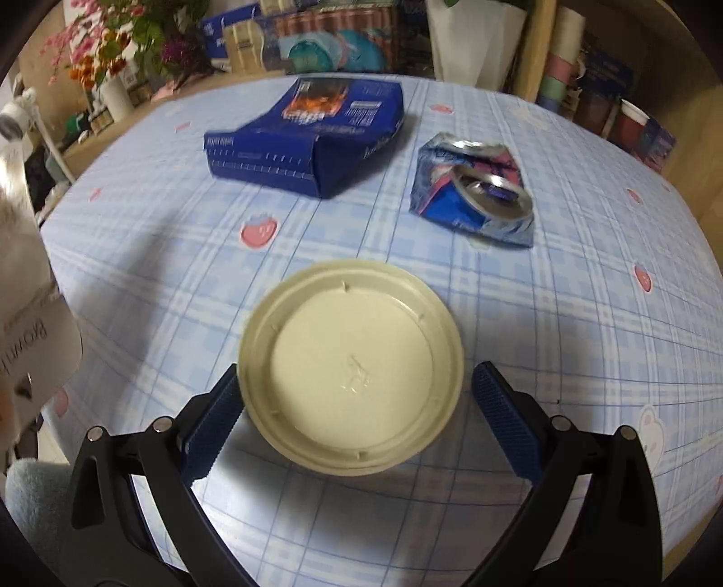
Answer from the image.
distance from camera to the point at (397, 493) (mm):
89
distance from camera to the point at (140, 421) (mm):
100
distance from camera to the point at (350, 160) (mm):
168
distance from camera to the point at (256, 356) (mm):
105
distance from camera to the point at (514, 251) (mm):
150
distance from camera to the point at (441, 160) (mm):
182
